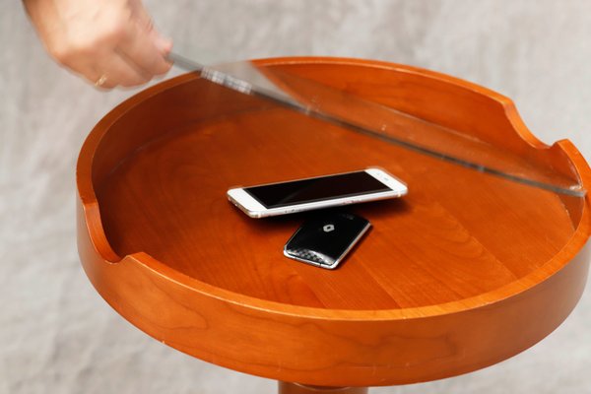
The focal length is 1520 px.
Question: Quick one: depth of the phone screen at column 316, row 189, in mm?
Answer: The depth is 1206 mm.

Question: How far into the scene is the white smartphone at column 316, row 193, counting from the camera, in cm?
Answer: Depth: 120.0 cm.

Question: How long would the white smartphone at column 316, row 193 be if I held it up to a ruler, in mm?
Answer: Around 136 mm, longest side.

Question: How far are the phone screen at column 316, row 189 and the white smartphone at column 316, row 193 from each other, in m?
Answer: My estimate is 0.007 m.

